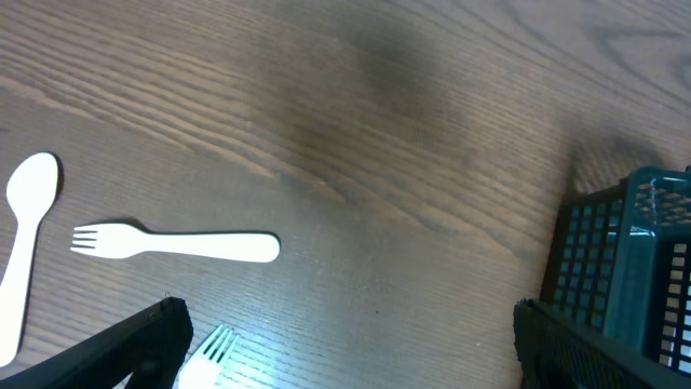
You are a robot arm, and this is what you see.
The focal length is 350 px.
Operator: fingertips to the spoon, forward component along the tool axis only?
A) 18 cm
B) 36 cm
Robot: A
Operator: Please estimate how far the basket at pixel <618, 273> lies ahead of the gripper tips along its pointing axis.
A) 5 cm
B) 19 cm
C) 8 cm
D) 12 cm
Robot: D
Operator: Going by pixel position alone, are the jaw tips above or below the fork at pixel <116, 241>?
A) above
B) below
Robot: B
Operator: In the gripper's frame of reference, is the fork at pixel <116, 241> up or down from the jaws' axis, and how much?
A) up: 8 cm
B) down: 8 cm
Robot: B
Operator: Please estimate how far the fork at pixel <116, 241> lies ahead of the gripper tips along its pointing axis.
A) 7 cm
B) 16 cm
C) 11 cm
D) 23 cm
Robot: B
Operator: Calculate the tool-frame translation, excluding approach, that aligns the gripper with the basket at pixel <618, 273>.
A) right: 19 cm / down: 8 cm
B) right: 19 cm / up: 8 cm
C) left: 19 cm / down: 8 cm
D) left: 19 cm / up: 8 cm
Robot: A
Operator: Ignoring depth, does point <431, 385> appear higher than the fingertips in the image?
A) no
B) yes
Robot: A
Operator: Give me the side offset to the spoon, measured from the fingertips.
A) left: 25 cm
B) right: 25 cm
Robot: A
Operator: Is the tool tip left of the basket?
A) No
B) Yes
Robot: B
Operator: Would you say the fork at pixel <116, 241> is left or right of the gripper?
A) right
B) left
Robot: B
